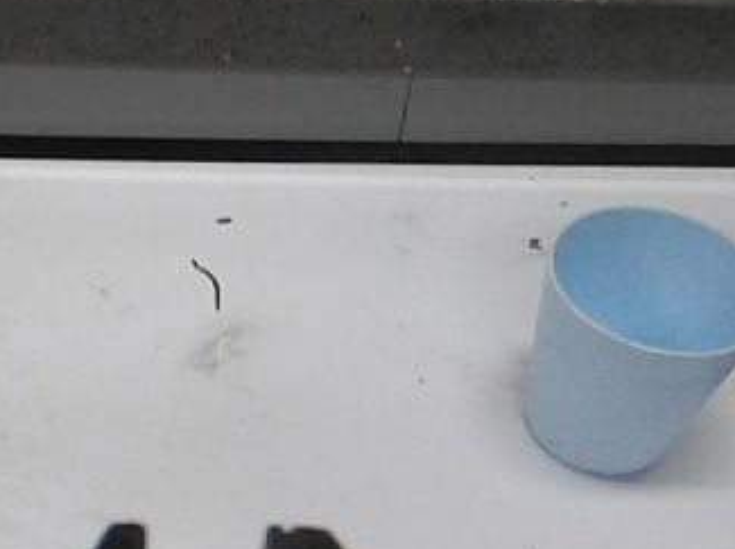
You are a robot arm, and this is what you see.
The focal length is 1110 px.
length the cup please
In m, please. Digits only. 0.100
